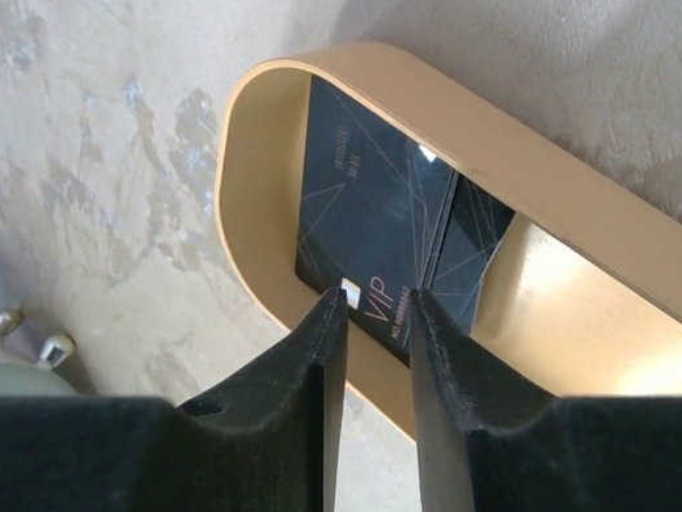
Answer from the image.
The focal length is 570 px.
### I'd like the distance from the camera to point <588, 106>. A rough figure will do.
0.15 metres

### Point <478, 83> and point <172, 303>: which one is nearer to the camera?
point <478, 83>

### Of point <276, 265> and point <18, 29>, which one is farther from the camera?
point <18, 29>

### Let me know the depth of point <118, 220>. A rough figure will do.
0.37 metres

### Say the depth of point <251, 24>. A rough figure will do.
0.22 metres

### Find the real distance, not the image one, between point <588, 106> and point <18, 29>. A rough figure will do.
0.34 metres

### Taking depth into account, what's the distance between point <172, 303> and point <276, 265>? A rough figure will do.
0.17 metres

